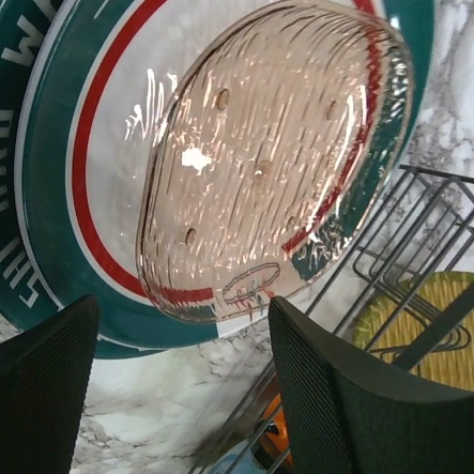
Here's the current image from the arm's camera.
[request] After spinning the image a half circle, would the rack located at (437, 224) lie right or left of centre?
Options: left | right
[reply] left
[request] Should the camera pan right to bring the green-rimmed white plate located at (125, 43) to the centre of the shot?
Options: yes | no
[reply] no
